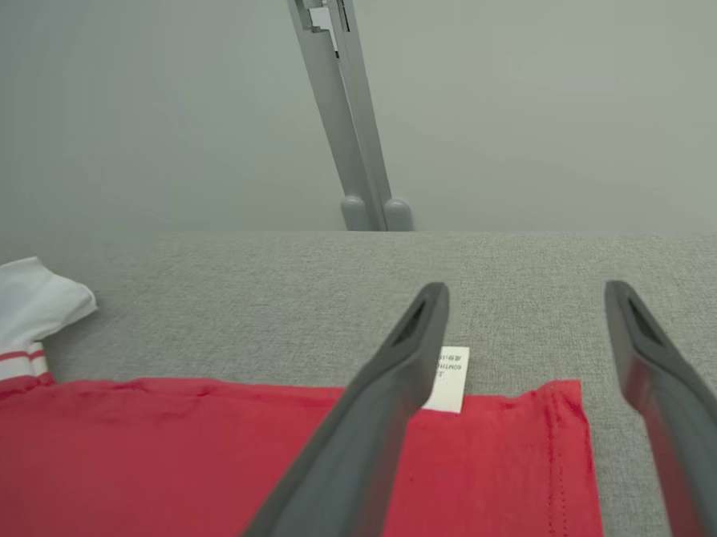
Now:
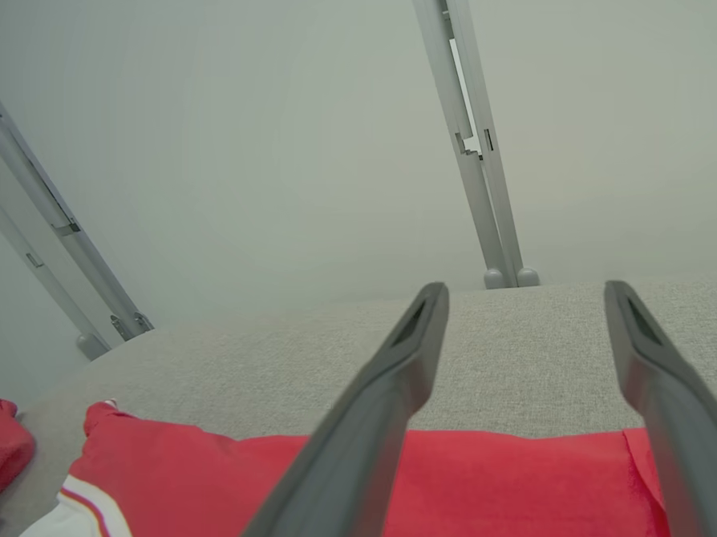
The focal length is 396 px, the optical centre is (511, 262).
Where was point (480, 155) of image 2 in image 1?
[332, 39]
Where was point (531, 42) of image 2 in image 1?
out of view
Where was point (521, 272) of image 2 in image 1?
[389, 204]
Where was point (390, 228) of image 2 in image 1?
[204, 127]
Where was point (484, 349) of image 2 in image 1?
[262, 340]
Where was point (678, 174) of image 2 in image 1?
[584, 105]
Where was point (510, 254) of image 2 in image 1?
[375, 180]
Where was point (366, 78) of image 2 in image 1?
out of view
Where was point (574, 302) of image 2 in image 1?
[422, 267]
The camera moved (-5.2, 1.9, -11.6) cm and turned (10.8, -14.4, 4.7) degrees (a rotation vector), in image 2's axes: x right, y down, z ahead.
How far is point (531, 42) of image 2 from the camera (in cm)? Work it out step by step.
Same point in image 1: out of view, so can't triangulate
Estimated depth ≈ 58.1 cm
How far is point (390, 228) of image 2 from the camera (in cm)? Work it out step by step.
Same point in image 1: (204, 127)
Lens distortion: too large to triangulate
Estimated depth ≈ 78.1 cm
